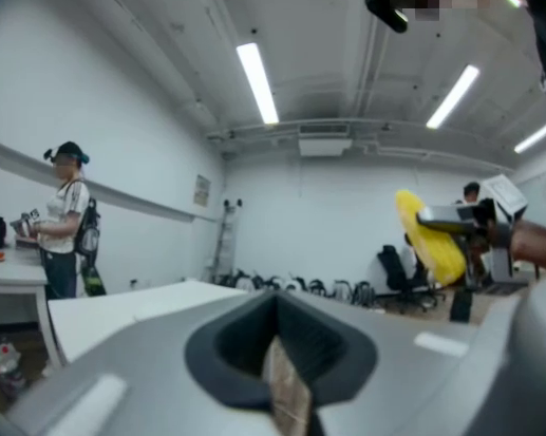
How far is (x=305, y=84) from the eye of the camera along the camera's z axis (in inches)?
81.15

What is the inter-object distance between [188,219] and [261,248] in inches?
59.64

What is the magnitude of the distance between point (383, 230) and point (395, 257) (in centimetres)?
58.3

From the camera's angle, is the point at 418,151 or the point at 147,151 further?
the point at 418,151

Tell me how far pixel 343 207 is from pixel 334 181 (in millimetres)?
599

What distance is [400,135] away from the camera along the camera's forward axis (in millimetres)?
2834

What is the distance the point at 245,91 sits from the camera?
2.106m

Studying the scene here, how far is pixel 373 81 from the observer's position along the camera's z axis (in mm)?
1741

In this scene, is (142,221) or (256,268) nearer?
(142,221)

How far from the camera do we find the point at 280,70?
1813 millimetres

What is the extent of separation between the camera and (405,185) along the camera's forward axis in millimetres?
2879

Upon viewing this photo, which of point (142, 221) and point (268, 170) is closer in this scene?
point (142, 221)

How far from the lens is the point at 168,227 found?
225.0cm

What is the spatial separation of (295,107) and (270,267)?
313.0 centimetres

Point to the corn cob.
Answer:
[430, 240]

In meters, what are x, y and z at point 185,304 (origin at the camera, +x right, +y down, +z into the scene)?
(-0.377, 0.376, 0.591)

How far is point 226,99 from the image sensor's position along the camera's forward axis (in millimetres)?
2244

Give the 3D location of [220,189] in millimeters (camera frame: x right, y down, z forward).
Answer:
(-1224, -657, 3537)
